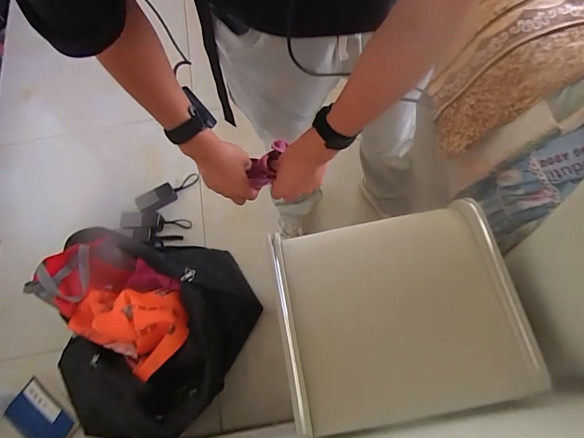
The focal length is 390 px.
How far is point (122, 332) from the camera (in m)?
0.882
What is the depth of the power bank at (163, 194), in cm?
130.8
